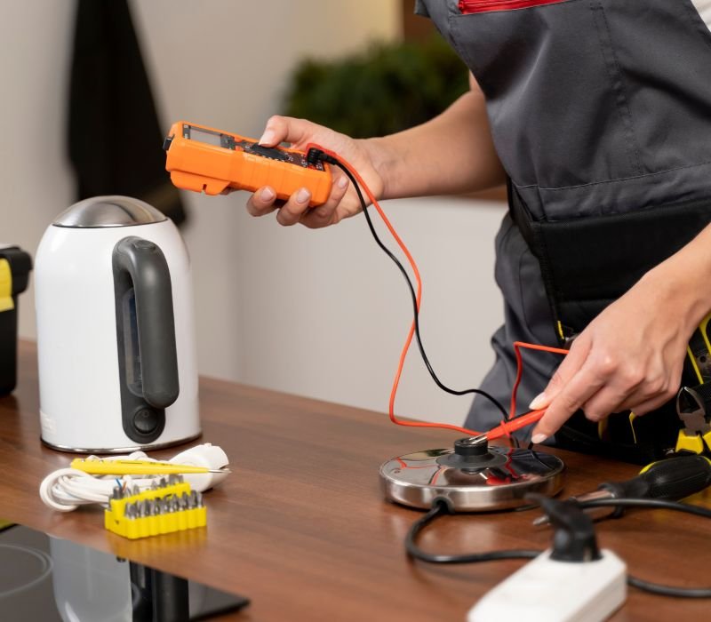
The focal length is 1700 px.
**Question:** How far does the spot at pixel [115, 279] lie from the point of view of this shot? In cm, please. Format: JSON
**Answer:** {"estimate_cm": 150}

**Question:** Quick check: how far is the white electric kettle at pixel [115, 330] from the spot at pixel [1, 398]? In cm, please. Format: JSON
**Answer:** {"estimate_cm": 27}

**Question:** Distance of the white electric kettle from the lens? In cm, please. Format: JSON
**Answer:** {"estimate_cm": 150}

